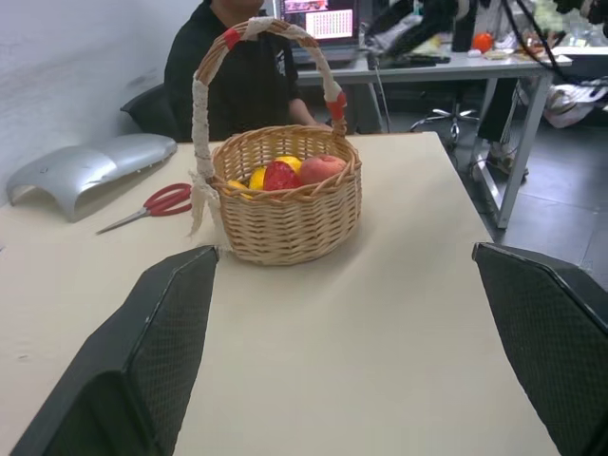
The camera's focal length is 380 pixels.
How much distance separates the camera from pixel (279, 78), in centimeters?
97.9 cm
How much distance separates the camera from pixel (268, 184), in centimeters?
47.4 cm
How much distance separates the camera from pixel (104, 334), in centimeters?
6.2 cm
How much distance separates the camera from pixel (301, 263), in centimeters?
45.5 cm
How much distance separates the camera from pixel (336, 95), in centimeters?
44.1 cm
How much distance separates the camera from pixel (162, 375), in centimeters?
6.6 cm
